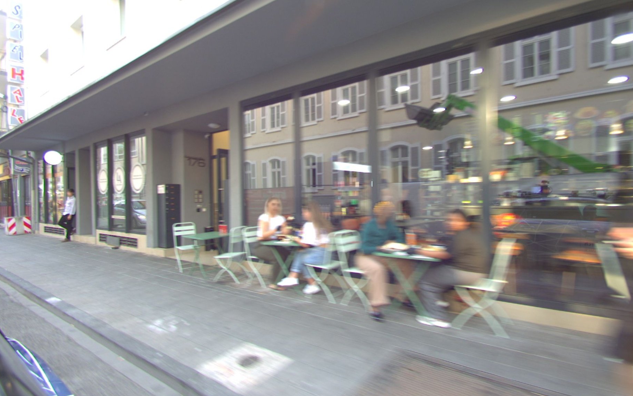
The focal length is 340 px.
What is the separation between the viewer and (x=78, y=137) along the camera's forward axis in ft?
38.0

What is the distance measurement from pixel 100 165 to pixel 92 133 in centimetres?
97

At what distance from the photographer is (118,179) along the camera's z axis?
9.76 meters

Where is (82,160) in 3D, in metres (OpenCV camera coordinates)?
(-8.06, -1.26, 11.73)

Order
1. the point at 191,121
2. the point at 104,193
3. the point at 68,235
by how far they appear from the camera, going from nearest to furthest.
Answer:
the point at 191,121
the point at 104,193
the point at 68,235

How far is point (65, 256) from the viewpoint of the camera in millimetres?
8880

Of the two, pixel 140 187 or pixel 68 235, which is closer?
pixel 140 187

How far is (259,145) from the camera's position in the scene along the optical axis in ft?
22.3

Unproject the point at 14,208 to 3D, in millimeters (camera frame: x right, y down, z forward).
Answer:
(-16203, 561, 18297)

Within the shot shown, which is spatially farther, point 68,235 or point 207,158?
point 68,235

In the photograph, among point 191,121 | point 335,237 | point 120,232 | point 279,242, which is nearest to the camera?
point 335,237

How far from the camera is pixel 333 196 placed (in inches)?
740

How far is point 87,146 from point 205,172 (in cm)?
499

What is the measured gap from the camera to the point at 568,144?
792 centimetres

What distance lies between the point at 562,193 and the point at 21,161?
767 inches

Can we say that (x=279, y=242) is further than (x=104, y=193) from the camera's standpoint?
No

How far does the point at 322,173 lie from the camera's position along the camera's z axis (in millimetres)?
19905

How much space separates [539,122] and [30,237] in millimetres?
20643

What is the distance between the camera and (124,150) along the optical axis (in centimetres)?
1161

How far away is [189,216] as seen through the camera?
8.69 meters

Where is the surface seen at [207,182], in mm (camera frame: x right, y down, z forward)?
(-2894, -384, 9110)

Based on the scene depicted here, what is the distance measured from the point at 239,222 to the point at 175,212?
2986 mm

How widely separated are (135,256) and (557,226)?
9.41 m
